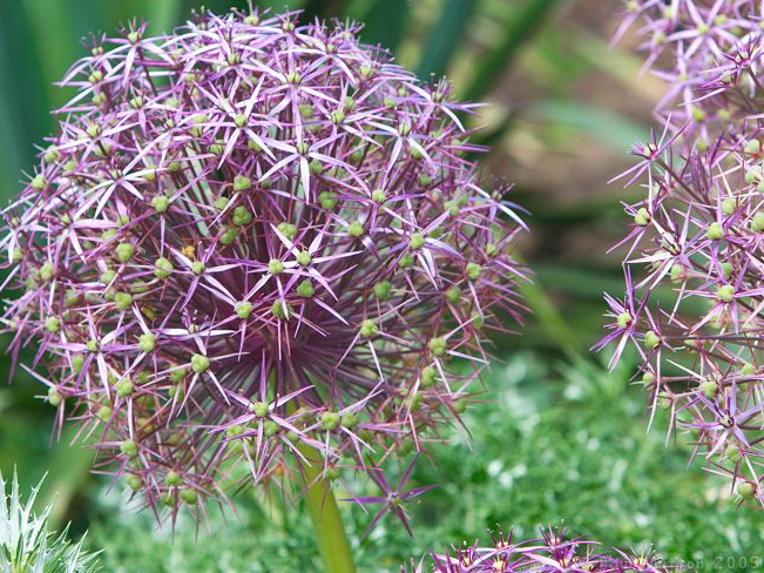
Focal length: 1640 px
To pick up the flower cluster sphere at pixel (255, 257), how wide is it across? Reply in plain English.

Side to side, the width of the flower cluster sphere at pixel (255, 257) is about 175 mm.

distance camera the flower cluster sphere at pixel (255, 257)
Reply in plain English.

The distance between the lens and the flower cluster sphere at pixel (255, 257) is 559 mm.

